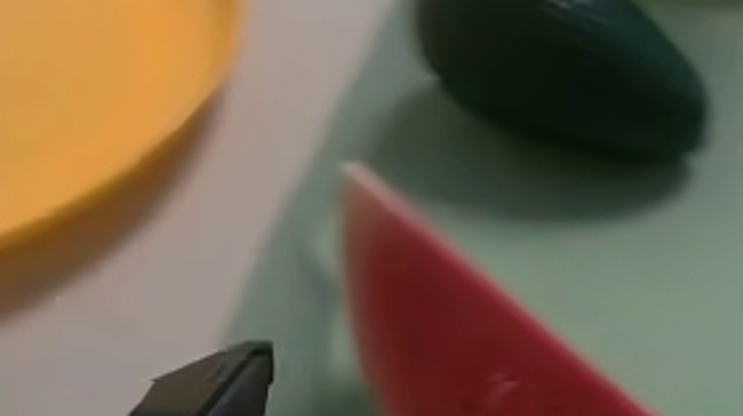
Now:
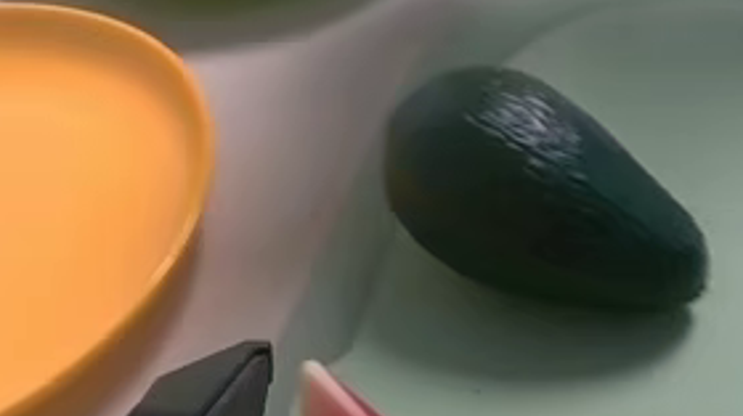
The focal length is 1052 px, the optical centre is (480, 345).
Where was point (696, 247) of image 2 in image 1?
[701, 102]
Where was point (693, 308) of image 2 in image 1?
[693, 162]
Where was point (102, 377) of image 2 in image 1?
[132, 199]
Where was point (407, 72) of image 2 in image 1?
out of view
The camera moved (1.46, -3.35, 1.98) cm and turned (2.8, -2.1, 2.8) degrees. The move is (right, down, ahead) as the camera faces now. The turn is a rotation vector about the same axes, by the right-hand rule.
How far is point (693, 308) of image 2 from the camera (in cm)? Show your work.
Same point in image 1: (693, 162)
Lens distortion: small
Corrected for the turn = (693, 162) rotated by (-2.8, 2.1, -2.8) degrees = (724, 202)
Disparity in y = 202 - 308 = -106 px
Pixels from centre = 202 - 345 = -143 px
Depth = (focal length × move down - pixels from centre × move ahead) / disparity = (1052 × (-3.35) - (-143) × 1.98) / (-106) = (-3524.2 - (-283.14)) / (-106) = -3241.06 / (-106) = 30.6 cm
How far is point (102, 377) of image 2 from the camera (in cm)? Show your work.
Same point in image 1: (132, 199)
Lens distortion: small
Corrected for the turn = (132, 199) rotated by (-2.8, 2.1, -2.8) degrees = (171, 268)
Disparity in y = 268 - 377 = -109 px
Pixels from centre = 268 - 345 = -77 px
Depth = (focal length × move down - pixels from centre × move ahead) / disparity = (1052 × (-3.35) - (-77) × 1.98) / (-109) = (-3524.2 - (-152.46)) / (-109) = -3371.74 / (-109) = 30.9 cm
